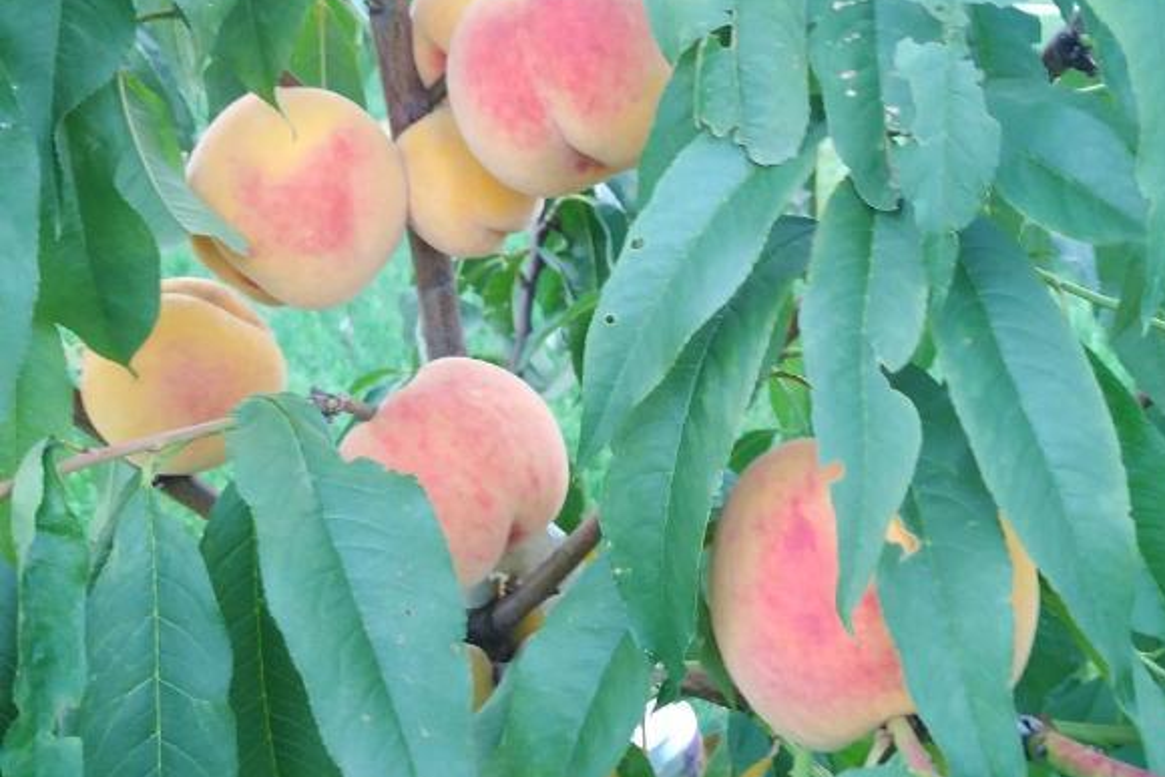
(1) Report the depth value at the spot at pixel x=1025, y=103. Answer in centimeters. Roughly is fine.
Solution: 56 centimeters
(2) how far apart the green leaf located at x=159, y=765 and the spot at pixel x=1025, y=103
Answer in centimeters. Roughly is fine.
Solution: 25 centimeters
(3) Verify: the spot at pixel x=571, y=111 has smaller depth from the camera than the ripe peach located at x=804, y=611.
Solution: No
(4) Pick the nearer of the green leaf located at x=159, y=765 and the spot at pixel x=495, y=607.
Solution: The green leaf located at x=159, y=765
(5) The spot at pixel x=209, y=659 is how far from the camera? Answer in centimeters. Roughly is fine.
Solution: 62 centimeters
